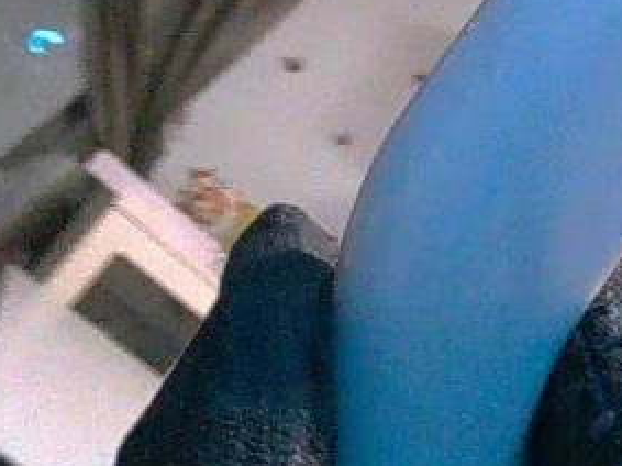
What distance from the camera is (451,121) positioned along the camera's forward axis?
0.068 m

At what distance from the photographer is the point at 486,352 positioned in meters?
0.069

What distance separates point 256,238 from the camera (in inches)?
3.42

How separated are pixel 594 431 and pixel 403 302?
0.056ft

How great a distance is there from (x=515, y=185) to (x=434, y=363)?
0.61 inches

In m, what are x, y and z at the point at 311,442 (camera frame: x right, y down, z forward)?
(0.000, 0.015, 0.065)

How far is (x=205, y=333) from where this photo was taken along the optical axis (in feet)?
0.246

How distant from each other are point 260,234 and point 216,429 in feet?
0.095

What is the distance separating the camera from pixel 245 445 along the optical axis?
6.2 centimetres

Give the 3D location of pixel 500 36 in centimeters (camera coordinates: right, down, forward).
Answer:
(1.4, -1.5, 6.6)

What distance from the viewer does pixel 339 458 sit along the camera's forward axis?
0.251ft

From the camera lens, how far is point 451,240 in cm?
6.8

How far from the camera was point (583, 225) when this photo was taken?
6.6cm

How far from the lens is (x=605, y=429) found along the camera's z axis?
6.4 cm

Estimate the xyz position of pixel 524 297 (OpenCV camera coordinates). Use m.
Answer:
(0.016, 0.005, 0.068)
